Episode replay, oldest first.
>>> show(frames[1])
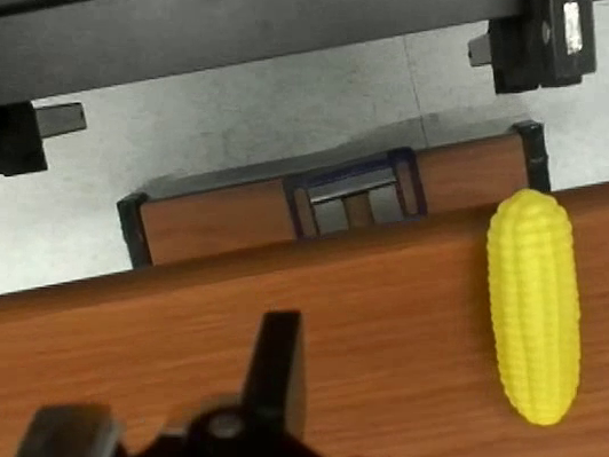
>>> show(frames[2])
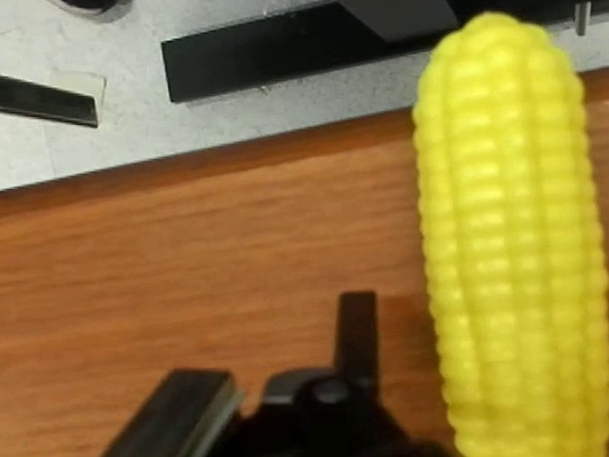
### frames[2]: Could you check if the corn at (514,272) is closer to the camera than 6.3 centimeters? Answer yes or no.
no

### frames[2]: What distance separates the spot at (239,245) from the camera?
approx. 18.8 centimeters

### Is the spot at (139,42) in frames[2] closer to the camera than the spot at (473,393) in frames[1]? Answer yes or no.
no

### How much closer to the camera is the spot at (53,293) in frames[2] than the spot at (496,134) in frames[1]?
83.1 centimeters

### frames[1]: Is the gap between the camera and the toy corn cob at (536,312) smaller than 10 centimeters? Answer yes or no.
no

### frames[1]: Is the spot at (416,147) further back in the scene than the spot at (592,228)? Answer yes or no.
yes

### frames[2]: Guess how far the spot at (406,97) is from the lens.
approx. 89.9 centimeters

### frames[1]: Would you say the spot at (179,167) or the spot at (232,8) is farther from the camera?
the spot at (179,167)

